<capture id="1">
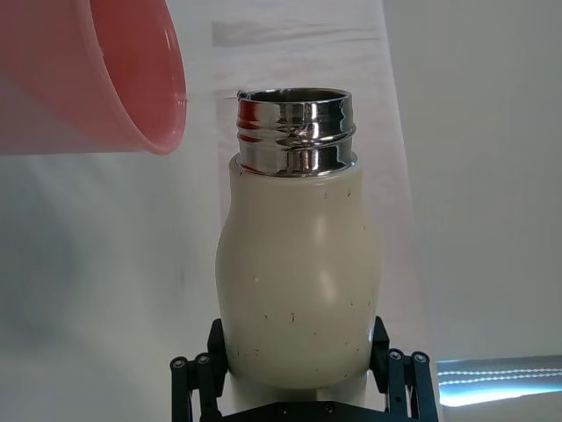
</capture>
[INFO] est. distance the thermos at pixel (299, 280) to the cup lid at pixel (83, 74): 9.1cm.
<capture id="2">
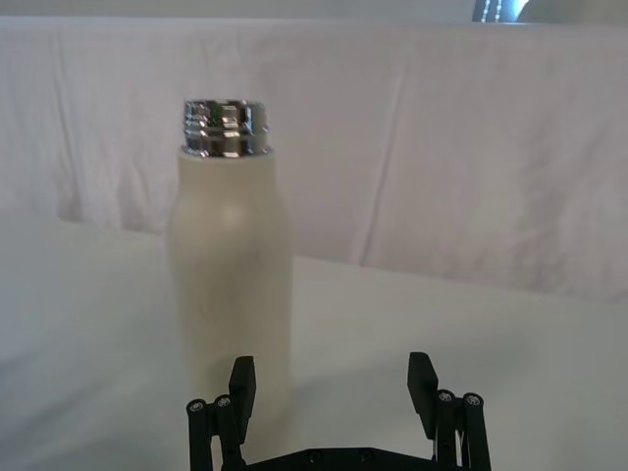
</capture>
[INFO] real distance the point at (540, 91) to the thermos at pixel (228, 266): 45.7cm.
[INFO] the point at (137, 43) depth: 56.5cm.
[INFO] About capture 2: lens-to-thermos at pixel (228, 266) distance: 18.4cm.
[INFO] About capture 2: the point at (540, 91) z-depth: 46.0cm.
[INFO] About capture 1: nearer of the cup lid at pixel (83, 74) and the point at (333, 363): The cup lid at pixel (83, 74).
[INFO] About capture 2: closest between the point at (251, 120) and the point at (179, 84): The point at (251, 120).
